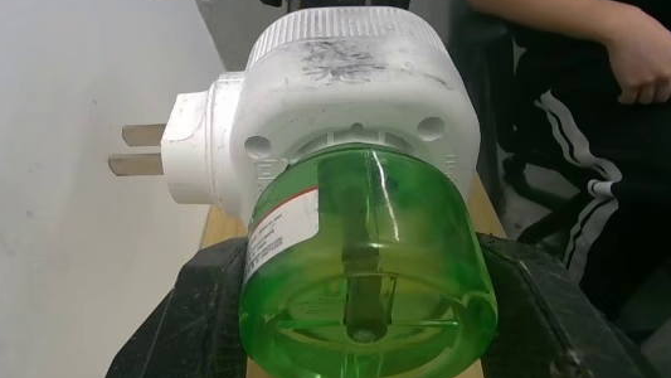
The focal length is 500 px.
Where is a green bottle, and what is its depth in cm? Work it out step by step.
Location: (366, 301)
Endpoints: (247, 260), (491, 285)
Apparent span = sqrt((491 - 247)^2 + (285 - 260)^2) = 245 px
Actual span ≈ 3.9 cm
Depth = focal length * actual span / apparent span = 500 * 3.9 / 245 = 8.0 cm
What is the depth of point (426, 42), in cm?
10.3
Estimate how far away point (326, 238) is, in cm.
7.3
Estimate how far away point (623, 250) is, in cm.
83.7
